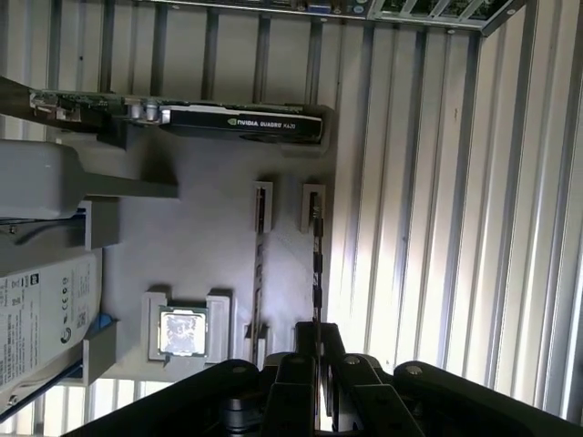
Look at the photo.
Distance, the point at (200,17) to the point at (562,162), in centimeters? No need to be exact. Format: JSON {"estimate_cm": 29}
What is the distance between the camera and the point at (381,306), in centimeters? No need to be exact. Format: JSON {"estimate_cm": 28}
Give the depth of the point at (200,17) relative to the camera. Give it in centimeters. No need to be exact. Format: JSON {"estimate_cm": 26}
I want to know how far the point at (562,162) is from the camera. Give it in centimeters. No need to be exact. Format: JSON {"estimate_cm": 27}
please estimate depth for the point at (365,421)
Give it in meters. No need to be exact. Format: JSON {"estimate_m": 0.08}
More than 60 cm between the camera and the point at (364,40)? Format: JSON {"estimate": false}
